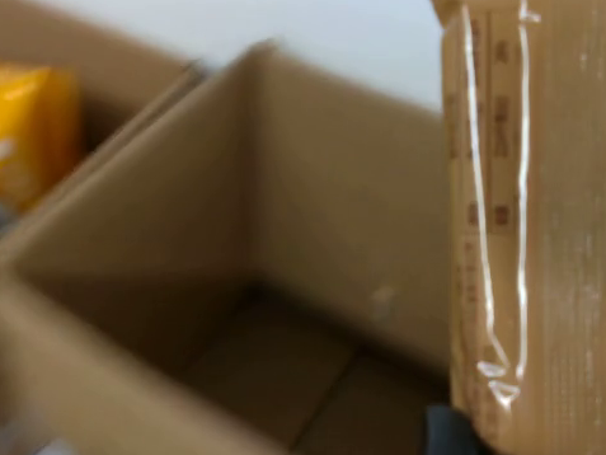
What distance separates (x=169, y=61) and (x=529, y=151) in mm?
335

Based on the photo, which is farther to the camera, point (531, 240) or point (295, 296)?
point (295, 296)

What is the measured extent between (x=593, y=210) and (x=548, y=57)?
1.8 cm

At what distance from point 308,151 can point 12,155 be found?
151 millimetres

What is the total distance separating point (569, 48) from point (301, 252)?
366 mm

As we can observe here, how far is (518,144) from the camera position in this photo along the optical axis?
90mm

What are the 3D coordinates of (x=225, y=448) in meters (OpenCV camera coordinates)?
(-0.024, 0.068, 0.236)

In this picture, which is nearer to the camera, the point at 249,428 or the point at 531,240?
the point at 531,240

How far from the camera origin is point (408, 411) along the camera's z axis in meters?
0.446

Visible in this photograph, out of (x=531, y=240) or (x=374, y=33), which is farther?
(x=374, y=33)

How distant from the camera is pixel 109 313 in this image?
362 millimetres

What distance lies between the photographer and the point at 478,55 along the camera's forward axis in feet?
0.298

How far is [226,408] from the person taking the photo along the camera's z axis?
44.1 cm

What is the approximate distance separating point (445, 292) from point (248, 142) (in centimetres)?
13.0

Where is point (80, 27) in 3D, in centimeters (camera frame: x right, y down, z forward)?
(-11.7, -10.5, 41.8)

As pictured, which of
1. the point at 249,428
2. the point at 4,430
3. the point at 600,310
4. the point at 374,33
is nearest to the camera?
the point at 600,310

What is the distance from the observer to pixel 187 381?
17.76 inches

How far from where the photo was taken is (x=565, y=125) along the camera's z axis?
8.9cm

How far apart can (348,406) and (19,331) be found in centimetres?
22.2

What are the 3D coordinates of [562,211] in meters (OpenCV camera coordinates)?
(0.030, -0.002, 0.089)

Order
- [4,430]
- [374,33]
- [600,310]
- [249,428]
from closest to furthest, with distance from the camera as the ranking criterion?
[600,310]
[374,33]
[4,430]
[249,428]

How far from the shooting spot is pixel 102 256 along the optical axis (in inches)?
13.28

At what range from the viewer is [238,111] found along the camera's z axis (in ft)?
1.234
